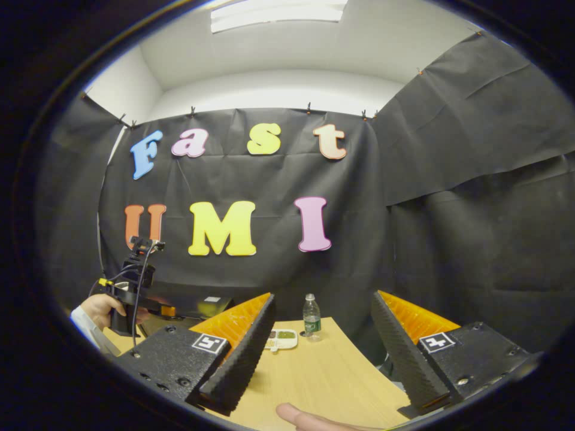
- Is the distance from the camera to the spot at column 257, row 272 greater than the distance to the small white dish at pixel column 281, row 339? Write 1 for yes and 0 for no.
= 1
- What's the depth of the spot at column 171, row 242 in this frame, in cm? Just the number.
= 87.6
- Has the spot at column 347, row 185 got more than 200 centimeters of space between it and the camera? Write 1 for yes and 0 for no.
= 0
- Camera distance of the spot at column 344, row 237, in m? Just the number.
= 1.029
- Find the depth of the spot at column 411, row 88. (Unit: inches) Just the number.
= 24.7
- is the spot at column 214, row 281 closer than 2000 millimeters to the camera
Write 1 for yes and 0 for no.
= 1
